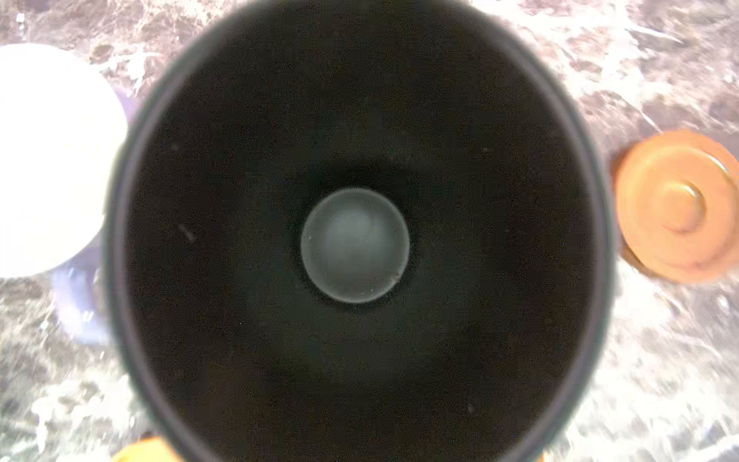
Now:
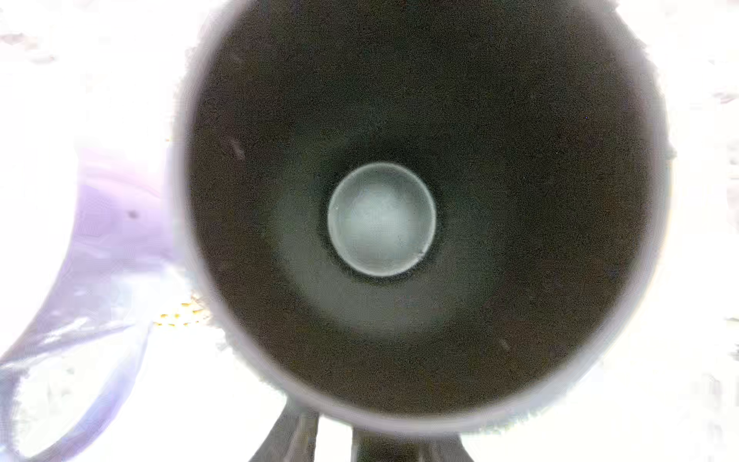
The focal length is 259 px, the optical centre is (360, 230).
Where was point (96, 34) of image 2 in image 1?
[96, 47]
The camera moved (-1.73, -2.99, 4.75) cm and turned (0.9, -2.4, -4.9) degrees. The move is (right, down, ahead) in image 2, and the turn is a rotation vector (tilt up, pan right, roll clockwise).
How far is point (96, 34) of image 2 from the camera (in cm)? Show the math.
Same point in image 1: (96, 47)
Lens distortion: small, but non-square pixels can throw off triangulation
Depth ≈ 16.4 cm
